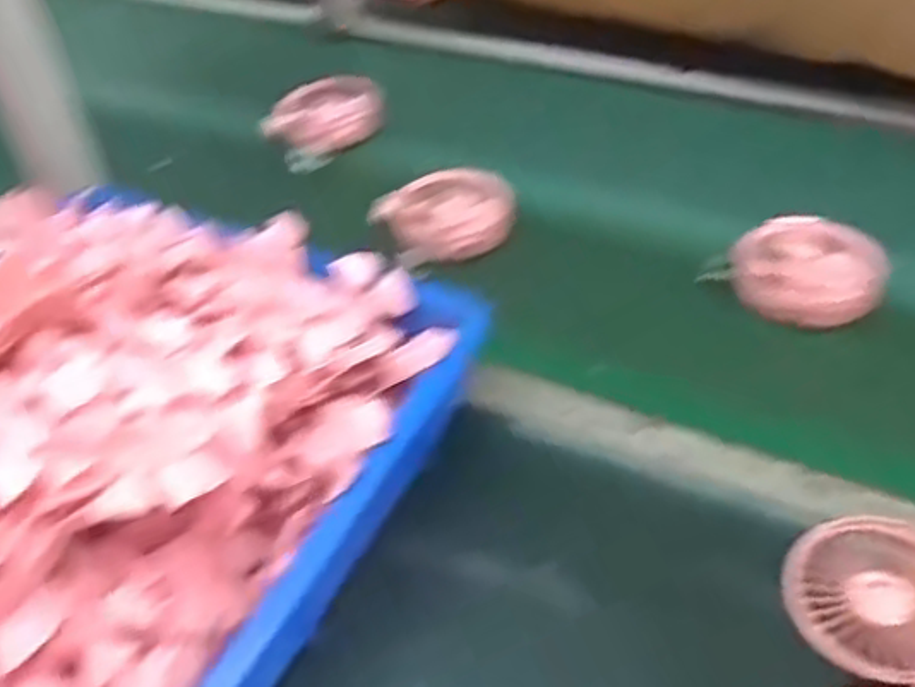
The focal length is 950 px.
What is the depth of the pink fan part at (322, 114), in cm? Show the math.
Edge pixels: (262, 133), (382, 92)
Physical size ≈ 12.2 cm
Size in pixels = √((382 - 262)² + (133 - 92)²) = 127 px
Distance from the camera = focal length × physical size / size in pixels = 950 × 12.2 / 127 = 91.3 cm
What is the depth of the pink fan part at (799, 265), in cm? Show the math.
Edge pixels: (729, 272), (890, 272)
Physical size ≈ 11.6 cm
Size in pixels = 890 - 729 = 161 px
Distance from the camera = focal length × physical size / size in pixels = 950 × 11.6 / 161 = 68.4 cm
